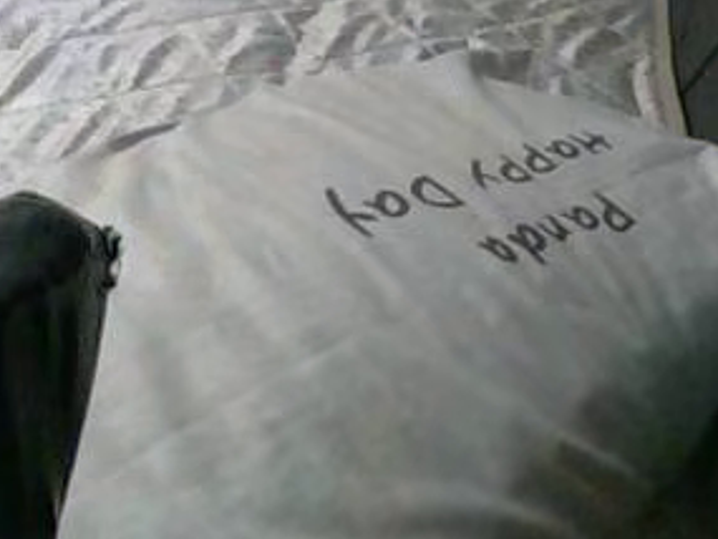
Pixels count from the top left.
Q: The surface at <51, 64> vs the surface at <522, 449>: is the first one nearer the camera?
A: no
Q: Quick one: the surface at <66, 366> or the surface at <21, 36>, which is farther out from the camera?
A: the surface at <21, 36>
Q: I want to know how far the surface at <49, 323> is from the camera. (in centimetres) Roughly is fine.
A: around 8cm
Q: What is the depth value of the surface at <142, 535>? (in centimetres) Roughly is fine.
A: around 30cm
